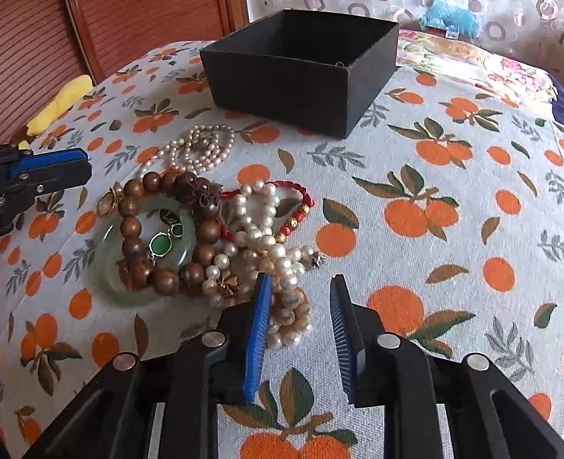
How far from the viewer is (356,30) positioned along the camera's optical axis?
0.228 metres

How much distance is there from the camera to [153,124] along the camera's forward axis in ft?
0.808

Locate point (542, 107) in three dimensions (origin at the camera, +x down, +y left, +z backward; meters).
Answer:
(-0.422, -0.925, -0.676)

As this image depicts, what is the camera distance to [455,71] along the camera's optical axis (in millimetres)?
815

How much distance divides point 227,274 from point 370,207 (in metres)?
0.087

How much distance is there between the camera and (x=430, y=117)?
0.677 ft

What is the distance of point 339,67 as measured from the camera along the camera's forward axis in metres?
0.153

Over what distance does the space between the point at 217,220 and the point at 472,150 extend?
0.608ft

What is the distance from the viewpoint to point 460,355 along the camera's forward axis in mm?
109

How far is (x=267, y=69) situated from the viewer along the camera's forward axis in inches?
7.16

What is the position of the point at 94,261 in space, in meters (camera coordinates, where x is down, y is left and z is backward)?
(0.022, 0.123, -0.165)

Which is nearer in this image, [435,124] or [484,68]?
[435,124]

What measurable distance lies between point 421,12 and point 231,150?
2010mm

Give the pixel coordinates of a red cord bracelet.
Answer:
[297,199]

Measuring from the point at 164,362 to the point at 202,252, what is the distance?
8.1cm

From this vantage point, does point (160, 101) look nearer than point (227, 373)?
No

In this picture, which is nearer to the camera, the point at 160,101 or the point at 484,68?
the point at 160,101

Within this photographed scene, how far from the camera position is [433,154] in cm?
18.2
